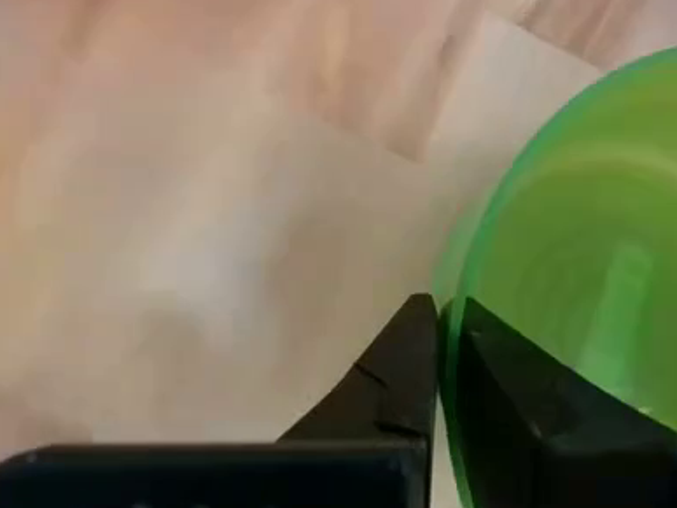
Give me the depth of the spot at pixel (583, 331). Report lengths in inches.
5.6 in

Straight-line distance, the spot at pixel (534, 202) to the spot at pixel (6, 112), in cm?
13.0 cm

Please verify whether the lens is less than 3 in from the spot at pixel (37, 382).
nope

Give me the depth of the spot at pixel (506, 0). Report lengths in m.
0.156 m

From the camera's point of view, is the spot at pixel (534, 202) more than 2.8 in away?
yep

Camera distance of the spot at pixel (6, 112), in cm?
14.3 cm

